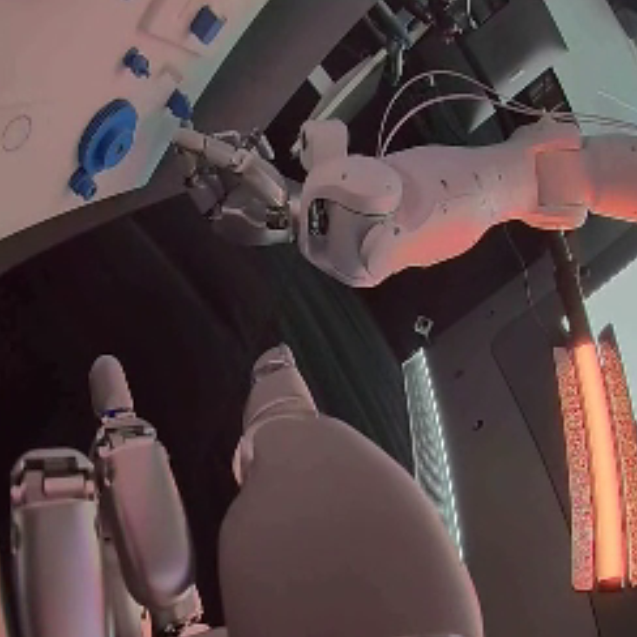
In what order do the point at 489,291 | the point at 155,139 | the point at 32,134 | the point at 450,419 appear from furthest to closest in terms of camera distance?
the point at 489,291 → the point at 450,419 → the point at 155,139 → the point at 32,134

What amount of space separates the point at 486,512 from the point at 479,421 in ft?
1.87

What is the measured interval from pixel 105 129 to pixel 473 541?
1791 millimetres

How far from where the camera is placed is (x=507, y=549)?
1.34 metres

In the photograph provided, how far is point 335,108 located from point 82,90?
1573 mm

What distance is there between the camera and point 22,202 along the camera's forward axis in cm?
21.0

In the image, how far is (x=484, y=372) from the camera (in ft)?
7.72

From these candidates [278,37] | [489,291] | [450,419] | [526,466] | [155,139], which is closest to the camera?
[155,139]

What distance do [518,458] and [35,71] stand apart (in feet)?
6.68

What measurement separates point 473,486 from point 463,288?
5.278 ft

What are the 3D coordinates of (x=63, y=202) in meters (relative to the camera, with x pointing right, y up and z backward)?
(-0.227, 0.102, -0.271)

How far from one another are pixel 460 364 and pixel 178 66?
2619mm

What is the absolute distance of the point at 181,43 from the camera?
26.2 cm

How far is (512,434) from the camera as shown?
1.80 metres

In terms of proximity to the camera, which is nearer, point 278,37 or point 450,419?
point 278,37

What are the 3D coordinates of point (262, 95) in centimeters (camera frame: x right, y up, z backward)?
(-7.8, 31.2, -58.1)

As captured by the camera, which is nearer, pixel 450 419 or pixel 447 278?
pixel 450 419

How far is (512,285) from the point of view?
285.2cm

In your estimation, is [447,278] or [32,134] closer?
[32,134]

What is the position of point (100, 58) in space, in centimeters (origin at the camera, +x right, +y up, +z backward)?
(-13.5, 15.7, -19.8)

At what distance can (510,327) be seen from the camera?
98.04 inches

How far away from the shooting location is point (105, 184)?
0.33 meters

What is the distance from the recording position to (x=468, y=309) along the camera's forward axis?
3034 millimetres
